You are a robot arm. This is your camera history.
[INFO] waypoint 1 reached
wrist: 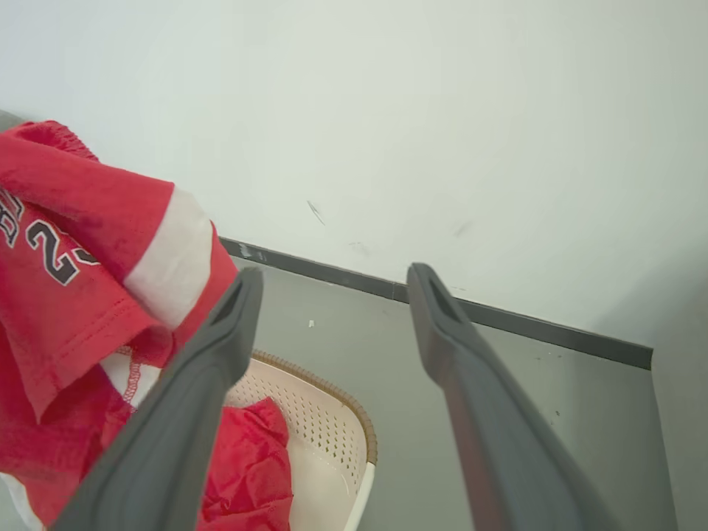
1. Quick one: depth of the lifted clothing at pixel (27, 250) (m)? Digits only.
0.144
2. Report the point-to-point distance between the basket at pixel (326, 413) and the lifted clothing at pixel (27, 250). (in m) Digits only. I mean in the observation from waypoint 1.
0.351
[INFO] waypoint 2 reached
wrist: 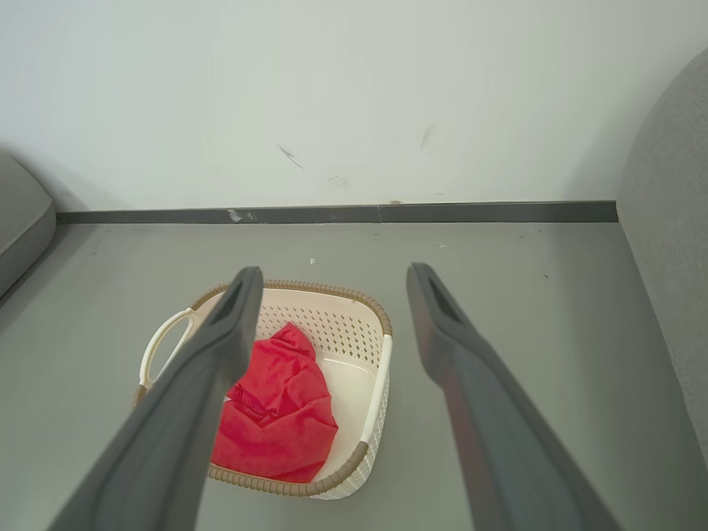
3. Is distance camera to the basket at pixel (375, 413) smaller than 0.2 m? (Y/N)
N.
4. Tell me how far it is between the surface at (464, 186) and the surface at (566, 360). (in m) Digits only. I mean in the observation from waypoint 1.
0.327
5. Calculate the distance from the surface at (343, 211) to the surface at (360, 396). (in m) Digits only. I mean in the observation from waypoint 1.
0.296
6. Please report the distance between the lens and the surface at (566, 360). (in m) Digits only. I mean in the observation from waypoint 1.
0.595
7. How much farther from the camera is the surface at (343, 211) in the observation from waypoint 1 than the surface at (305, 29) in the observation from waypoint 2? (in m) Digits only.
0.124
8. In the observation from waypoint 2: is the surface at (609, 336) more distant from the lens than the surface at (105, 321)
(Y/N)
N.
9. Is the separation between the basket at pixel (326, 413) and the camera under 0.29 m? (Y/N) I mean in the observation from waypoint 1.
N.
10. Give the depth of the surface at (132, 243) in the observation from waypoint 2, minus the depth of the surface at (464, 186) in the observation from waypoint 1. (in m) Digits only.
0.360
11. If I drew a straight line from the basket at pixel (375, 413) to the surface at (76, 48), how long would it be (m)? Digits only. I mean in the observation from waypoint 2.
0.751
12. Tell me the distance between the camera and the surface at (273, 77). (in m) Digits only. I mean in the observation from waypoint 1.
0.496
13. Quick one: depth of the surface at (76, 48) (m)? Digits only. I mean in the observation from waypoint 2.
0.560
